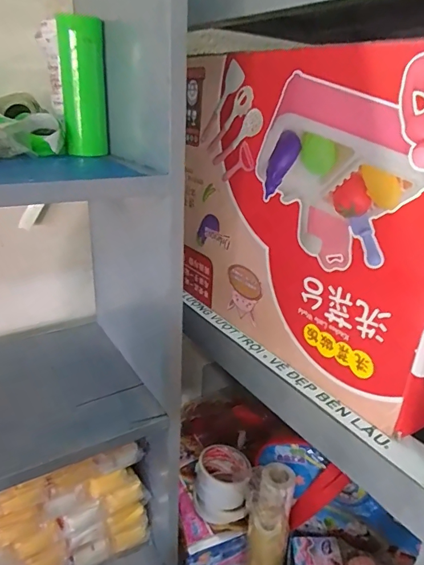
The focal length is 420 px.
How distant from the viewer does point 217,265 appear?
0.58 metres

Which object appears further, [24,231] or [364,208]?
[24,231]

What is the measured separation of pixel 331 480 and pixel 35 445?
425 mm

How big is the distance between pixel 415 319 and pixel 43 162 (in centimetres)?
41.5

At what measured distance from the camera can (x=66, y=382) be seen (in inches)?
22.78

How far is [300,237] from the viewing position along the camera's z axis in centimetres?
44.1

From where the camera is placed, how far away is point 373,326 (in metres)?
0.39

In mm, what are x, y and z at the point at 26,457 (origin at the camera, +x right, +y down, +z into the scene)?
(-202, 190, 455)

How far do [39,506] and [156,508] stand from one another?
222mm

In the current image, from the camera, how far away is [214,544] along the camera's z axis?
675 millimetres

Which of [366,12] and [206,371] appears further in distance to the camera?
[206,371]

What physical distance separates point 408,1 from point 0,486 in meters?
0.72

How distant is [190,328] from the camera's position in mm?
644

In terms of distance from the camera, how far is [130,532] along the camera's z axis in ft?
2.21

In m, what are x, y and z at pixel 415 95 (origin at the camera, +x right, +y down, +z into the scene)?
(0.153, -0.141, 0.316)

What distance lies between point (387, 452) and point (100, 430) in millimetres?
320

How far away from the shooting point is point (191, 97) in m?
0.57

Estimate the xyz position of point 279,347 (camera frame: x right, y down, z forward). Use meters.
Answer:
(0.081, 0.078, 0.505)

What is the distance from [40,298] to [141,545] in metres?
0.43

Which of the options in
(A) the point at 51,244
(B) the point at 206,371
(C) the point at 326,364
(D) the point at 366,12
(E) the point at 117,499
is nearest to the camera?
(C) the point at 326,364

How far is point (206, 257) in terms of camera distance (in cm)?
60.2

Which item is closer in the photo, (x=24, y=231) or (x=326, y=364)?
(x=326, y=364)

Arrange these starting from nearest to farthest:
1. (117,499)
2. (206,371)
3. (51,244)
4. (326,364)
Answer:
(326,364), (117,499), (51,244), (206,371)
